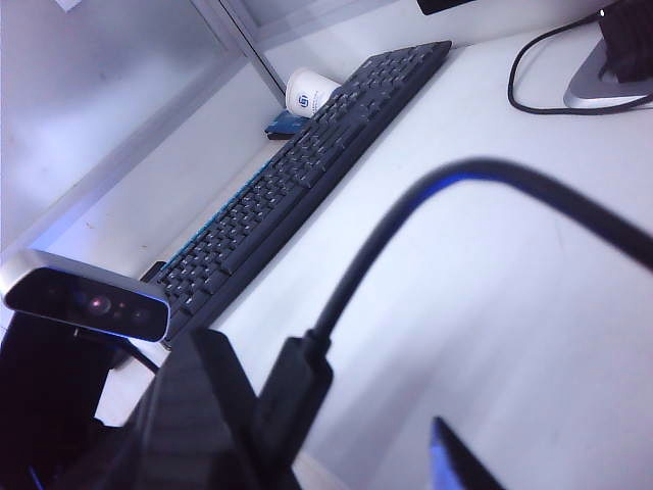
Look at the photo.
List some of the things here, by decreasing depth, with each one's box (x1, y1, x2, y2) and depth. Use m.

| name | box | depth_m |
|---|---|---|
| white paper cup | [286, 67, 340, 117] | 0.705 |
| black keyboard | [151, 41, 451, 346] | 0.448 |

